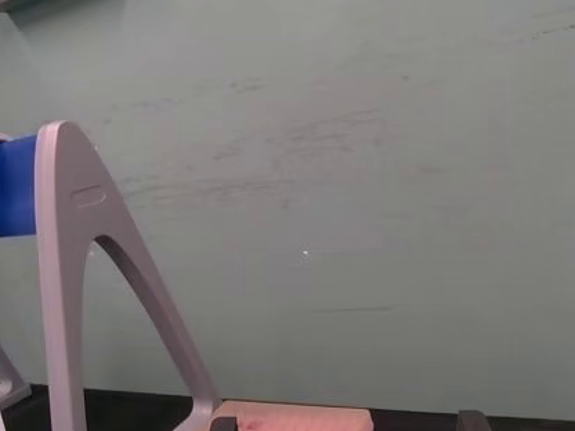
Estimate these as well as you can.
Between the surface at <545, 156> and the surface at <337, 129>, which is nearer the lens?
The surface at <545, 156>
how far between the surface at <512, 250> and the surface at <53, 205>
Approximately 50.2 centimetres
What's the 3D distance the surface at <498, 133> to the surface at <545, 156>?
Approximately 5.7 centimetres
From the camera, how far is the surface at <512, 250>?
Approximately 63.2 centimetres
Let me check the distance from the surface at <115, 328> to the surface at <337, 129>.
Approximately 55.4 centimetres
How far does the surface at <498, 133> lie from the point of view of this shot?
Approximately 60.6 centimetres
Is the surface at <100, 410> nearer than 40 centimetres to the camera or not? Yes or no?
No
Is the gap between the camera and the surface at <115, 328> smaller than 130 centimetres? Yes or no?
Yes
